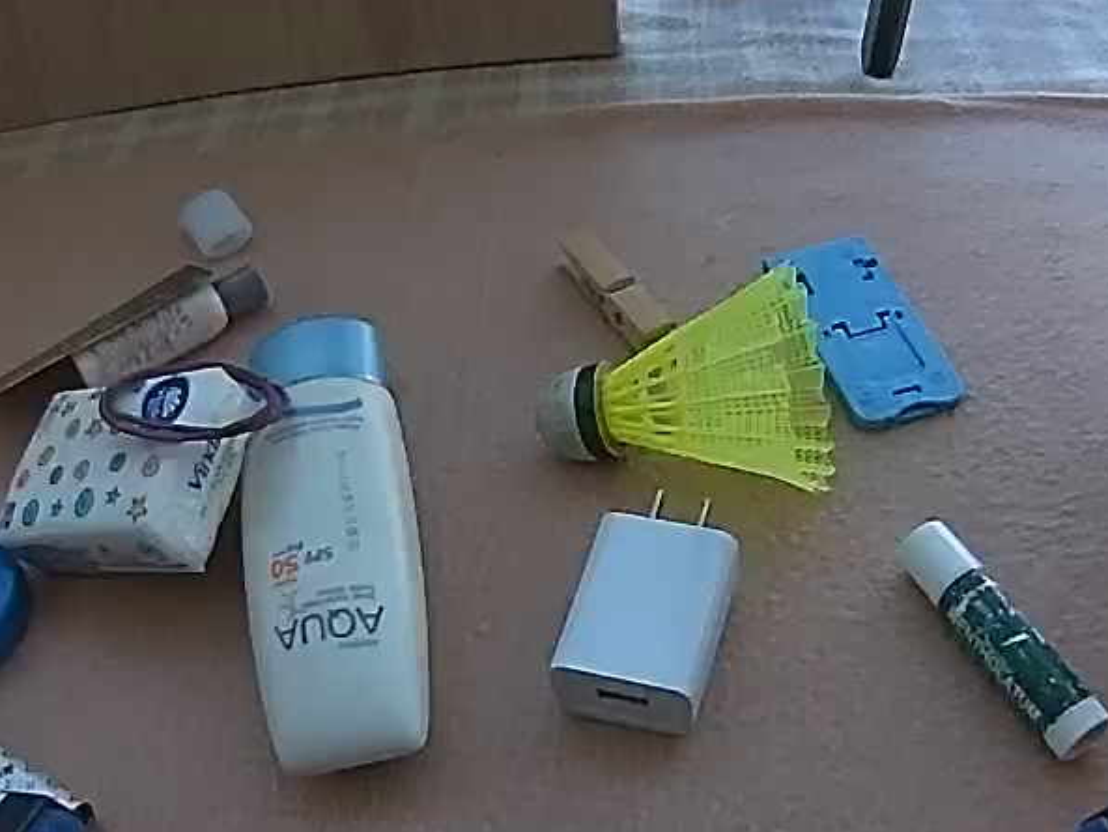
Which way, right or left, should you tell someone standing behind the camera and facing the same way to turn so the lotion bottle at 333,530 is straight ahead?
left
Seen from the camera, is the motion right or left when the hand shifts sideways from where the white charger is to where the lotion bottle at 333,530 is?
left
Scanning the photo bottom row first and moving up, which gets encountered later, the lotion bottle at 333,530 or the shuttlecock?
the shuttlecock
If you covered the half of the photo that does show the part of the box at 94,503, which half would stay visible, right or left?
right
